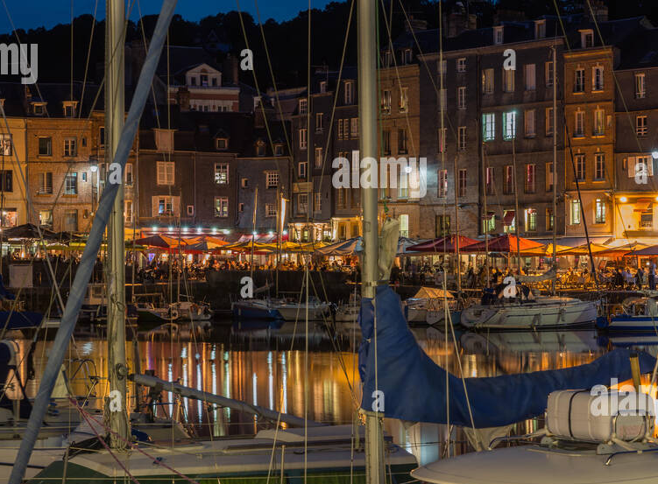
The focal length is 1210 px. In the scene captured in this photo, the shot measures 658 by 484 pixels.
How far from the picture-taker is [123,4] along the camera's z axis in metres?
16.0

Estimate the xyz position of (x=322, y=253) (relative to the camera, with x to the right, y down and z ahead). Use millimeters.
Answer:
(-322, 607, 65099)

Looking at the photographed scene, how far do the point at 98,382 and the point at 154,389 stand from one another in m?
2.26

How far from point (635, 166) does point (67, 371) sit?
56.7m

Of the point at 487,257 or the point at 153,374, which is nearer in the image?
the point at 153,374

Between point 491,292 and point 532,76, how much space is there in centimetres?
2038

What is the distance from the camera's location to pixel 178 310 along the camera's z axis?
66.7m

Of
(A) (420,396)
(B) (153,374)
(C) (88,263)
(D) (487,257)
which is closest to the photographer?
(C) (88,263)

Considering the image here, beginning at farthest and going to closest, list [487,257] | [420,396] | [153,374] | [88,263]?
[487,257] → [153,374] → [420,396] → [88,263]

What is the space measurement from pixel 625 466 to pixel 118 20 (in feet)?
31.5

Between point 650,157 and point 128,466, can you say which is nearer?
point 128,466

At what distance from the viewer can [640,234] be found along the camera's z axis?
72.7 meters

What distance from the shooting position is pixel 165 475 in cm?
1364

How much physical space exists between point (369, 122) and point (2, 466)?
6.40m

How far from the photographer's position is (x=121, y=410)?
49.2 ft

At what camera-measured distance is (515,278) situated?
63.3 m

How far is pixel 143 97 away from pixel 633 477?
4.46m

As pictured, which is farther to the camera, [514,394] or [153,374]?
[153,374]

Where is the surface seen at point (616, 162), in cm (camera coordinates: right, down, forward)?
(1764, -489, 7387)

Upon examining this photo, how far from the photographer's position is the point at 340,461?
571 inches

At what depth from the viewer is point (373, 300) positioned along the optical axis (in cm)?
1263

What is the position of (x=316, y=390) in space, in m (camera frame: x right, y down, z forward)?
(-0.41, 5.01, 41.08)

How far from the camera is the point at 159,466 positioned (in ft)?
45.0
